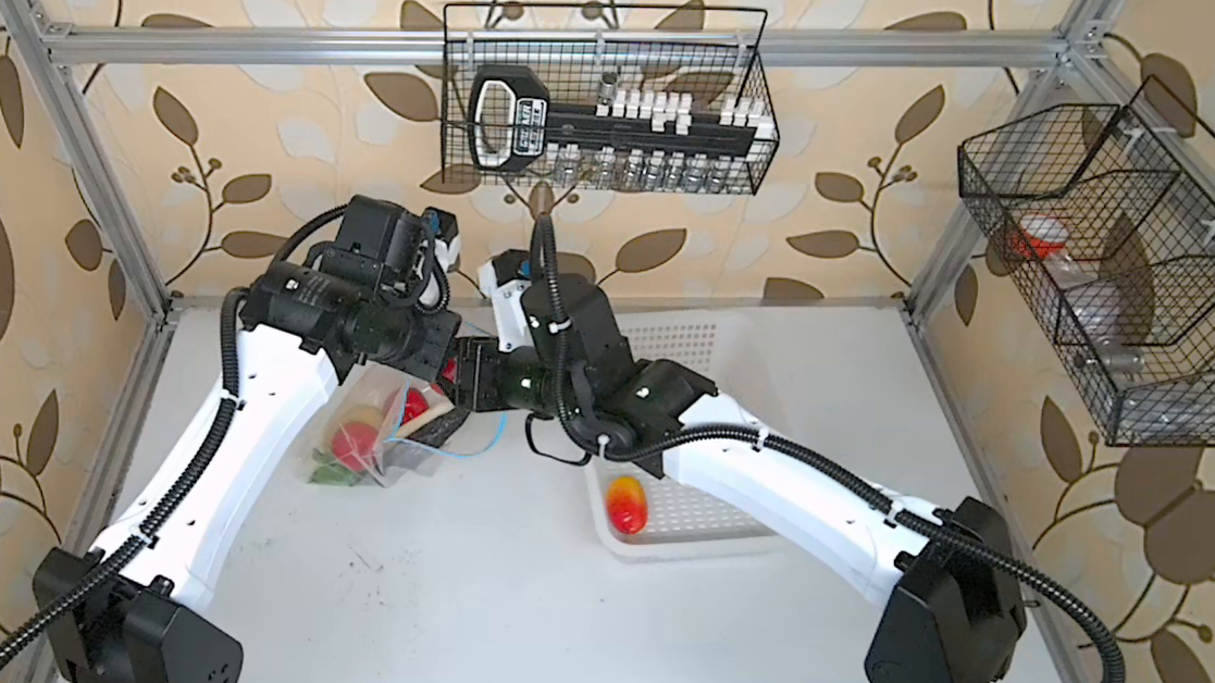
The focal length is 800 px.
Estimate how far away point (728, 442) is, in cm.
55.6
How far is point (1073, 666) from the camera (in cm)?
92.3
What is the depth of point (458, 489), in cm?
102.3
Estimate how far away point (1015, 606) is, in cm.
50.4
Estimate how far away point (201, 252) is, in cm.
119.8
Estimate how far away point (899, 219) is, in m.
1.131
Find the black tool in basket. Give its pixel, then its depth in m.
(629, 140), 0.844 m
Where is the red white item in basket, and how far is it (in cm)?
(1043, 235), 81.8 cm
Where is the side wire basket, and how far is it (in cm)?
(1121, 243), 82.0 cm
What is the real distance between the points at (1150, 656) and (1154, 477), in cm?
19.1
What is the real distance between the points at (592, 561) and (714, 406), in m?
0.414
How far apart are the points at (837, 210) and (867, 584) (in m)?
0.782
